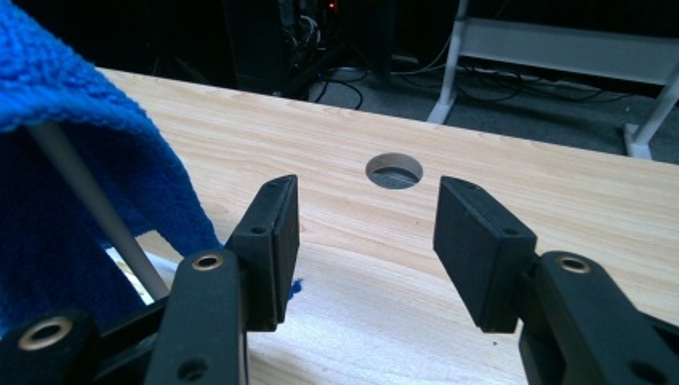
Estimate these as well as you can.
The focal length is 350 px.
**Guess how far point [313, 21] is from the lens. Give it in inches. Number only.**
65.6

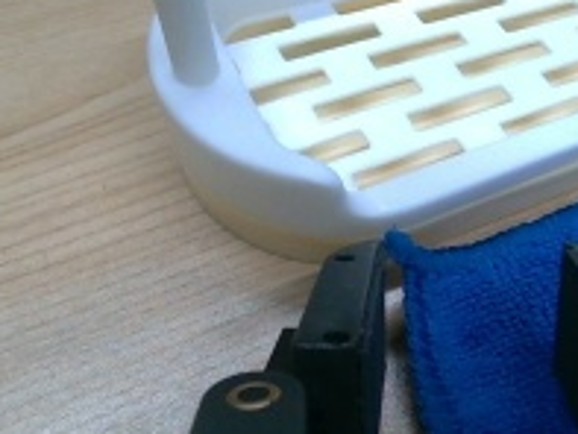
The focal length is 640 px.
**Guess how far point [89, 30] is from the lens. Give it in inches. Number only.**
6.2

